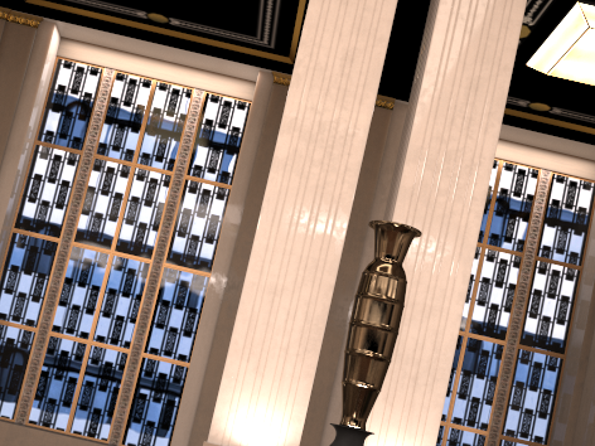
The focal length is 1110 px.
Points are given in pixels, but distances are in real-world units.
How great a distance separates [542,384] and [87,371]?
6575mm

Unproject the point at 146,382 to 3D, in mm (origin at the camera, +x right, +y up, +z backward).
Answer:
(-2156, -2282, -15721)

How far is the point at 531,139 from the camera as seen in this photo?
648 inches

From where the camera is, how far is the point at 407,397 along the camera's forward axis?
339 inches

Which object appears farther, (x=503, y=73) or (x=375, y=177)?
(x=375, y=177)

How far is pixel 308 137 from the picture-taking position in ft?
29.3

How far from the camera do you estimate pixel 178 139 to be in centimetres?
1642

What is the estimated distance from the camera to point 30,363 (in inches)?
616

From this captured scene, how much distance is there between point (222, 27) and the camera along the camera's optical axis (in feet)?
49.9

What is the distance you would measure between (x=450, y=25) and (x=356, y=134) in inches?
47.3

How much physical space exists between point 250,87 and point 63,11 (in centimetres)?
289

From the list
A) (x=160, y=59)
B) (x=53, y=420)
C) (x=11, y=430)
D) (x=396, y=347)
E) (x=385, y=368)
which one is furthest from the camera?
(x=160, y=59)

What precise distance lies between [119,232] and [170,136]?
5.30ft

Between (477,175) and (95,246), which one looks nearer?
(477,175)

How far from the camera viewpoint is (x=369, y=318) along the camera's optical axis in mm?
7274

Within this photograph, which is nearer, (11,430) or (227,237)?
(11,430)

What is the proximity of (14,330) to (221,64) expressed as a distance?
4853 mm

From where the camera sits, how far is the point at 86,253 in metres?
16.0

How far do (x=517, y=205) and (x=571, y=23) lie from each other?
14.9 feet

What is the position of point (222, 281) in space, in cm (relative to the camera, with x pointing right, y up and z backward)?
(-105, -82, -1549)

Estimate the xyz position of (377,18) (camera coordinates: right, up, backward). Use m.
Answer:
(0.65, 1.65, -9.17)

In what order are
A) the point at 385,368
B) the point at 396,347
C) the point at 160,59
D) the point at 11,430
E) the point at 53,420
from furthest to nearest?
the point at 160,59
the point at 53,420
the point at 11,430
the point at 396,347
the point at 385,368

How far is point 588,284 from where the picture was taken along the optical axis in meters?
16.0
